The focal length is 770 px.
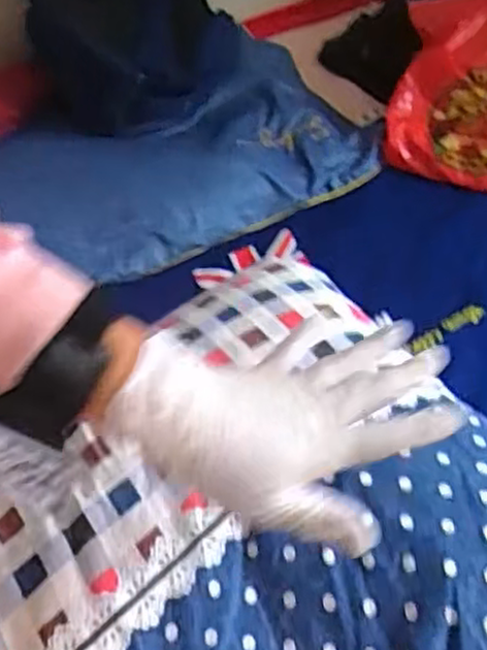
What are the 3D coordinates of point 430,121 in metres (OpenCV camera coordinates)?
(0.255, -0.278, 1.015)

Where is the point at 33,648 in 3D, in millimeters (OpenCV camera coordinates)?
(-119, 183, 460)

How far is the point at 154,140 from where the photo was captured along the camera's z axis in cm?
95.5

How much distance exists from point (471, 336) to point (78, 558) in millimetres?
530

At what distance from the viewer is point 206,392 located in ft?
1.281

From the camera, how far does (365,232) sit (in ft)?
3.147

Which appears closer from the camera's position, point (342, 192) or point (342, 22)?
point (342, 192)

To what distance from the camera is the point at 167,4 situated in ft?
3.299

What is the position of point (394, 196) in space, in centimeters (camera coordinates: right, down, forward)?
(20.0, -17.0, 99.6)

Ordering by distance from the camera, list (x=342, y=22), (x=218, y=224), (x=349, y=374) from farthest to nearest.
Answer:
(x=342, y=22)
(x=218, y=224)
(x=349, y=374)

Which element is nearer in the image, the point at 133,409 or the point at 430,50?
the point at 133,409

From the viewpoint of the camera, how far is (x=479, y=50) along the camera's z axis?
3.258 ft

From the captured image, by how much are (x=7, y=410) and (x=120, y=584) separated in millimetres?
160

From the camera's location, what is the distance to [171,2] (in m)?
1.007

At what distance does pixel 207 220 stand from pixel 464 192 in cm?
34.3

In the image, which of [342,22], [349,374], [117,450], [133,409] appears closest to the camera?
[133,409]

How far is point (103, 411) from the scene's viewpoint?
364mm

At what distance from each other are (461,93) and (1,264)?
817 mm

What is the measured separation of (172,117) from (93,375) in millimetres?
655

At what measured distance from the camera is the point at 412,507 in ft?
1.624

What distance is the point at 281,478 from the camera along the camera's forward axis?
1.273ft

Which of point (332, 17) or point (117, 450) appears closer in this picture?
point (117, 450)

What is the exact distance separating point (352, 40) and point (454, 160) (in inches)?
12.73
